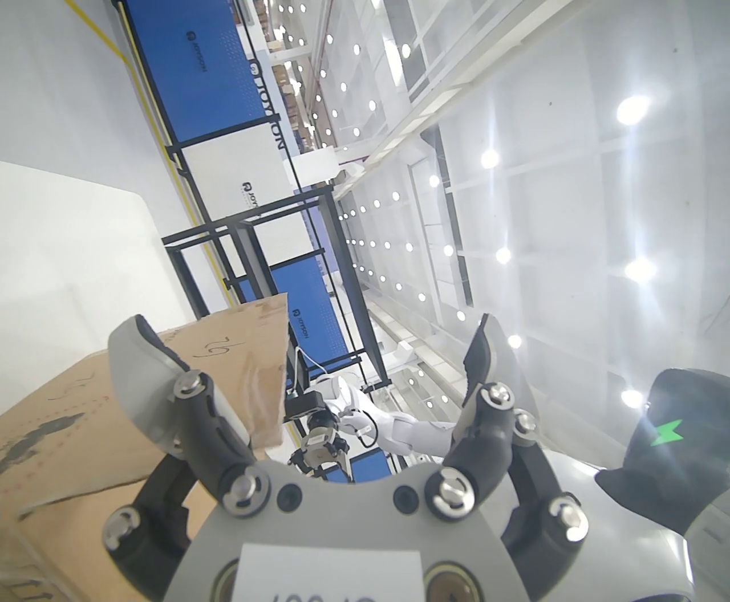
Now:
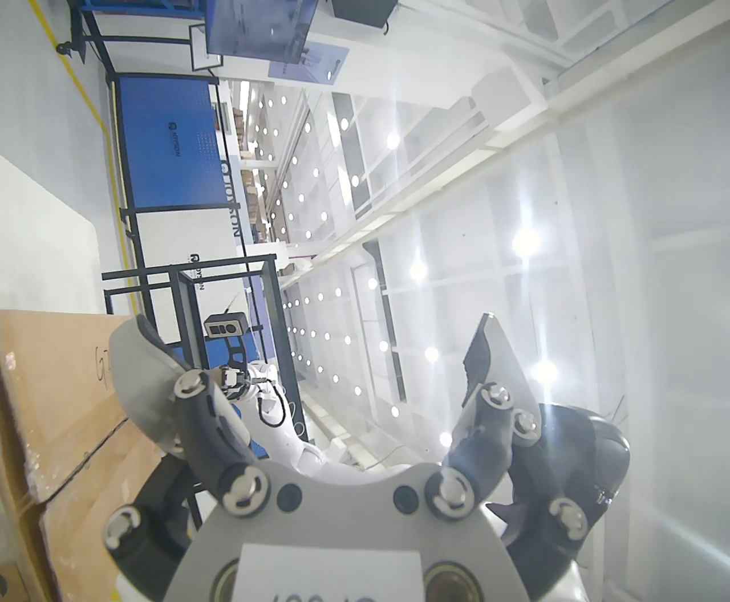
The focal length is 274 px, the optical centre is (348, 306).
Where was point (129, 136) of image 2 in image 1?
[150, 60]
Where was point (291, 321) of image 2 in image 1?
[349, 233]
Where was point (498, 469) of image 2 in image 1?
on the gripper
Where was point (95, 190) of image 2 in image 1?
[136, 132]
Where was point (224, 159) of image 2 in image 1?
[252, 58]
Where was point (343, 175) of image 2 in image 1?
[390, 45]
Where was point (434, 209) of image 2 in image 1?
[512, 72]
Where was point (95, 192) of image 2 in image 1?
[137, 135]
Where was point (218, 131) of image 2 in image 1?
[239, 25]
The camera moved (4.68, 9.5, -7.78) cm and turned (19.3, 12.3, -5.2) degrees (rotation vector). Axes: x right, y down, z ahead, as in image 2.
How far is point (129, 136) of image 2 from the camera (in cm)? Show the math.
In image 1: (150, 60)
Lens distortion: too large to triangulate
Estimated depth ≈ 274.8 cm
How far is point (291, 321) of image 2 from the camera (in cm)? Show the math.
In image 1: (349, 233)
Lens distortion: small
Without the rotation = (349, 233) rotated by (-19.3, -12.3, 5.2) degrees = (292, 324)
Parallax in y = 324 - 321 = 3 px, too small to triangulate
Estimated depth ≈ 688.5 cm
